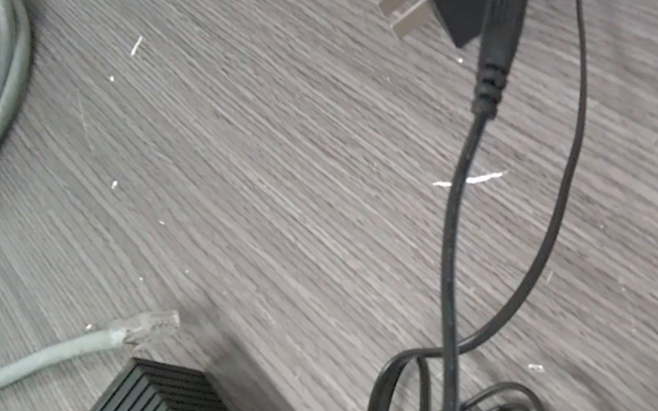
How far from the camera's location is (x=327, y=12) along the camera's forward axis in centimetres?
24.7

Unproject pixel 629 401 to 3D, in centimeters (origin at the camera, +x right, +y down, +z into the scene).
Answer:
(7.6, 4.7, 12.7)

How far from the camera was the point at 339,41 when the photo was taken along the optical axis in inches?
9.36

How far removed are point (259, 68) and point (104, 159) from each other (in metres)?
0.08

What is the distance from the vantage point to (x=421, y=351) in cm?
16.4

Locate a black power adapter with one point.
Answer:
(471,2)

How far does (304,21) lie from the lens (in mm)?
253

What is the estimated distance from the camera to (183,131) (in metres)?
0.27

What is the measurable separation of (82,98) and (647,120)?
256 mm

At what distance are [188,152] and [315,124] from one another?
0.198ft

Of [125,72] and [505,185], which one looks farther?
[125,72]

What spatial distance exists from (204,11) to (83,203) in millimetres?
95

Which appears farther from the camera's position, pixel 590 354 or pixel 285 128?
pixel 285 128

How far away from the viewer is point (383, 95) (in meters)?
0.21

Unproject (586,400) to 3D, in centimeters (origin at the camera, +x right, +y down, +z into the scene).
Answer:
(6.7, 4.8, 13.3)

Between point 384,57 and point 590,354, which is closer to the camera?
point 590,354

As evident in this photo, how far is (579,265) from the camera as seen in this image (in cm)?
14.9

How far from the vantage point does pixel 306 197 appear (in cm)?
21.4
